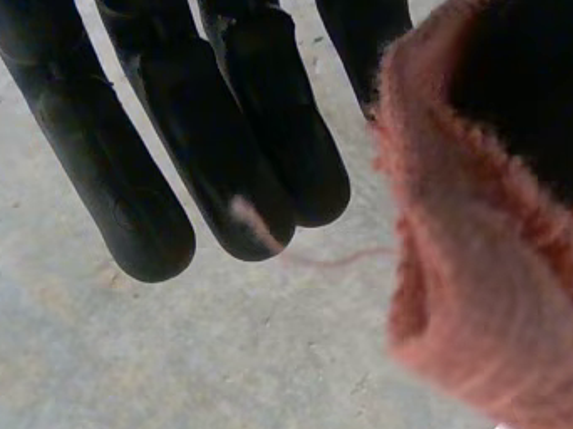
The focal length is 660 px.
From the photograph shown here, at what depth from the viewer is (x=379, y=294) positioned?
27.14 inches

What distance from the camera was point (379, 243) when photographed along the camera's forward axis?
694mm

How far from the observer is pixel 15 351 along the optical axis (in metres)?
0.656

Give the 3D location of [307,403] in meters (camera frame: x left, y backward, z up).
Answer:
(-0.022, -0.674, -0.197)

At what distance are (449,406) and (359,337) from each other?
12.4 centimetres

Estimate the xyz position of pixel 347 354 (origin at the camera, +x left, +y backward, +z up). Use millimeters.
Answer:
(-65, -682, -148)

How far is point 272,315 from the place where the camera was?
679 millimetres

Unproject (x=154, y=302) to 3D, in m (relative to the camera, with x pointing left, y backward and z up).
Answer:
(0.133, -0.671, -0.090)

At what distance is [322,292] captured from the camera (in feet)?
2.249

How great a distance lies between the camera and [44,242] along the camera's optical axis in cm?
66.8

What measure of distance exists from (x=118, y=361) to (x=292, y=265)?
0.201 m

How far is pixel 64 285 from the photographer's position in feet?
2.184

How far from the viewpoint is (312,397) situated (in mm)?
675

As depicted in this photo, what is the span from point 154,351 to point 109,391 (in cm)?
6.0

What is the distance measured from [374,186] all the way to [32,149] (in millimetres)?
348

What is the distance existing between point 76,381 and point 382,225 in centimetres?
35.1

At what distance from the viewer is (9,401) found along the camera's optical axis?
652mm

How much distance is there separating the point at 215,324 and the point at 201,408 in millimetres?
87
